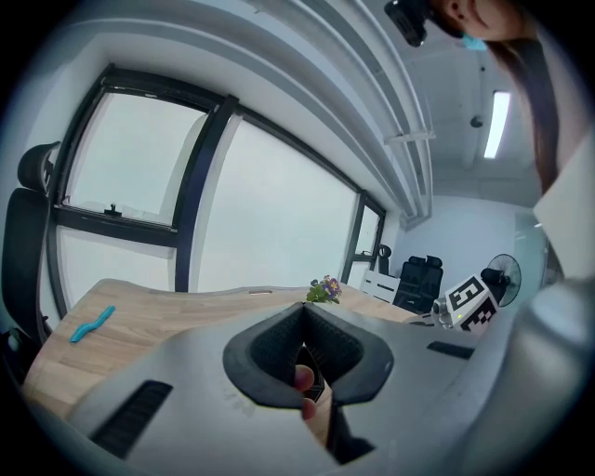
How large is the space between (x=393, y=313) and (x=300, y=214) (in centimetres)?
97.7

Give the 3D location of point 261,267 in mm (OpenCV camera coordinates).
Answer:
(-296, 238, 1036)

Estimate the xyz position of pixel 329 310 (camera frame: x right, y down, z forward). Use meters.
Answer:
(0.021, 0.055, 0.095)

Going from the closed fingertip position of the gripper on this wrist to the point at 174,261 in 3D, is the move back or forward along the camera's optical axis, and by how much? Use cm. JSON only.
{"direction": "forward", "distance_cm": 48.6}

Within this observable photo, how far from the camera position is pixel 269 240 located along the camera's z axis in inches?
41.01

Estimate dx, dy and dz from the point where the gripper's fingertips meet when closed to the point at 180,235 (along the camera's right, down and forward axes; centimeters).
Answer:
(-61.9, -5.6, 47.9)

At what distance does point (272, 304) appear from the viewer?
54.7 centimetres

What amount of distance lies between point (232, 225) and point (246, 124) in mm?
702

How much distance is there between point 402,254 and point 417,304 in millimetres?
1362

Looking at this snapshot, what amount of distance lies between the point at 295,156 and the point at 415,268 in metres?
2.646

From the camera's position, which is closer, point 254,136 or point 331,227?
point 254,136

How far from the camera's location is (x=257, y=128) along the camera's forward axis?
0.816 m

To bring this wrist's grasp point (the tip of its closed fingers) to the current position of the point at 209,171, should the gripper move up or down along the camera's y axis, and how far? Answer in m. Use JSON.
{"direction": "up", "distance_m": 0.439}

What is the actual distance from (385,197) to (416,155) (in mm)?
681

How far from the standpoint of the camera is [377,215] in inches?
84.30

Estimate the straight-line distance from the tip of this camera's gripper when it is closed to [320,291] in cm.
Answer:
41.6

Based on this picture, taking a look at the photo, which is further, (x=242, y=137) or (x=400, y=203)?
(x=400, y=203)

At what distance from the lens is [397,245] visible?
2.715 meters

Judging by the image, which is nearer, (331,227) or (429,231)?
(331,227)

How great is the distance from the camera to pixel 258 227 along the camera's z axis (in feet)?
3.196

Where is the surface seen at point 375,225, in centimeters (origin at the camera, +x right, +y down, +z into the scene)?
(124.8, -18.2, 217.7)

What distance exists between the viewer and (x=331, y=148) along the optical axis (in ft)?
3.303

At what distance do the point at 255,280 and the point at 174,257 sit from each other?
0.581 m

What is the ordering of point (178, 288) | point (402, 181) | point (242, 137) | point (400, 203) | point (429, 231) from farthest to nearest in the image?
point (429, 231)
point (400, 203)
point (402, 181)
point (242, 137)
point (178, 288)

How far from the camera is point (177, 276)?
59.4 centimetres

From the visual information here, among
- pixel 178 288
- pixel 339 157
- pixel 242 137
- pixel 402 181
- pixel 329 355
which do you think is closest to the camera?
pixel 329 355

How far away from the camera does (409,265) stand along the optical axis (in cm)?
222.3
